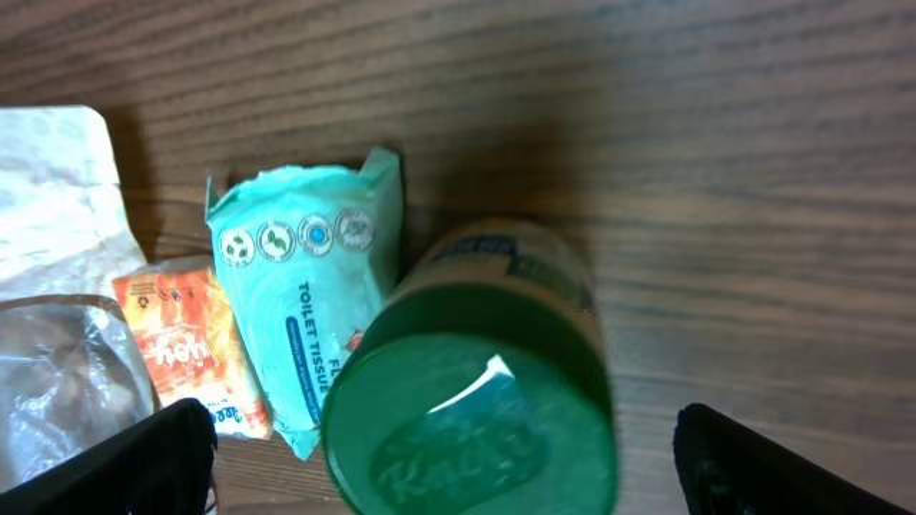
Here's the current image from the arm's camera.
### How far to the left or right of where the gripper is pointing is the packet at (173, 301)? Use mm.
My estimate is 106 millimetres left.

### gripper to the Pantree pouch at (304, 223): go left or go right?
Left for the Pantree pouch at (304, 223).

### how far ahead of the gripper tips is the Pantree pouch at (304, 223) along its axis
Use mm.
Roughly 75 millimetres ahead of the tips.

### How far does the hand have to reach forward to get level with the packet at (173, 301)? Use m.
About 0.078 metres along the axis.

